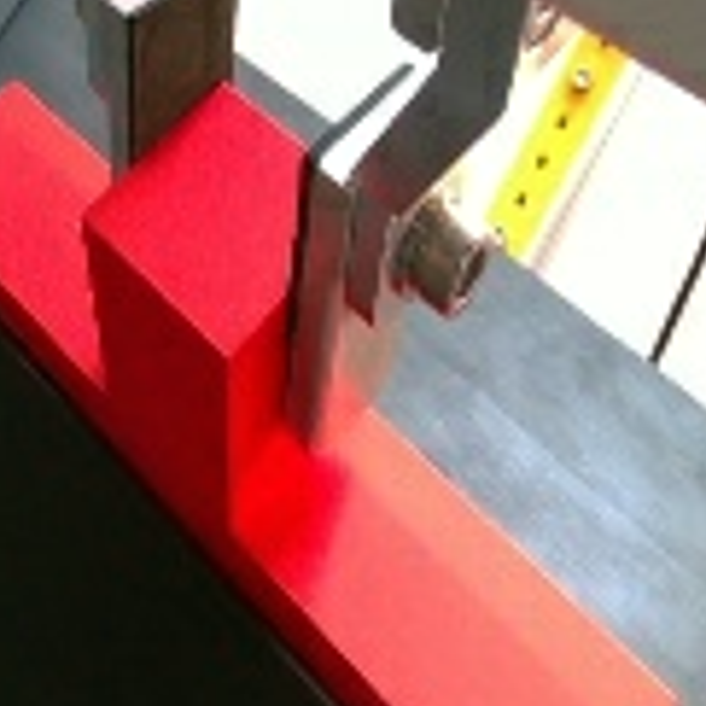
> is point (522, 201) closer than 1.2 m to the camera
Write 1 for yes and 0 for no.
1
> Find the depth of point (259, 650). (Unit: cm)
The depth is 14.0 cm.
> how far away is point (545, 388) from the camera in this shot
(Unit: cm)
46.1 cm from the camera.
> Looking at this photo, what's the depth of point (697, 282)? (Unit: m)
The camera is 0.539 m from point (697, 282).
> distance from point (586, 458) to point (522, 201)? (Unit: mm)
Roughly 167 mm in a straight line.
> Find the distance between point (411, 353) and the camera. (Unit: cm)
The depth is 46.3 cm.
